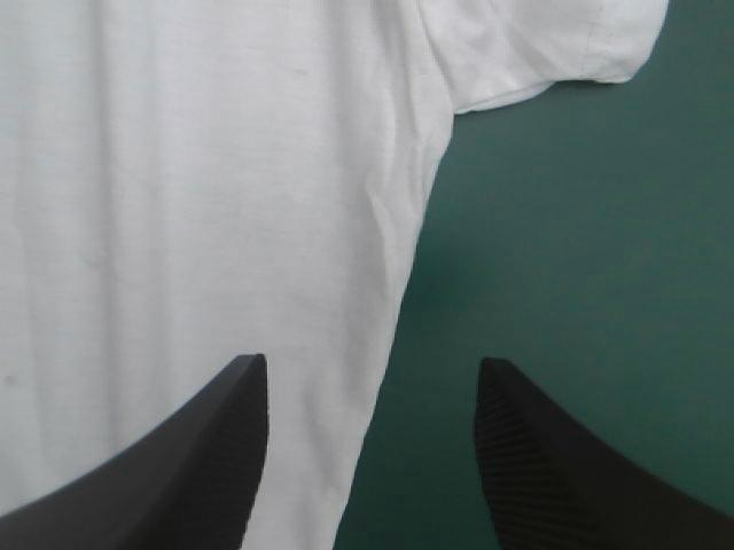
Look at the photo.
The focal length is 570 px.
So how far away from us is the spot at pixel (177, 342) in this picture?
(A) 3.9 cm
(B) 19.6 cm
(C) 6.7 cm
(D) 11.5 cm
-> B
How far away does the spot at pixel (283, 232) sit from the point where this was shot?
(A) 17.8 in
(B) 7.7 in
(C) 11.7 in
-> B
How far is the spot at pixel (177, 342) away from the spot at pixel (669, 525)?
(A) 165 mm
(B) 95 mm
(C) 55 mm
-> A
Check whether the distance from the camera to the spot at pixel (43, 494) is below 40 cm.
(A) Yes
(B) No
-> A
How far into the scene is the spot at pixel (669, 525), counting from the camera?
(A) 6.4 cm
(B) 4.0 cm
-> A
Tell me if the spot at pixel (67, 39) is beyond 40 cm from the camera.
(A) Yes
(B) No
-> B
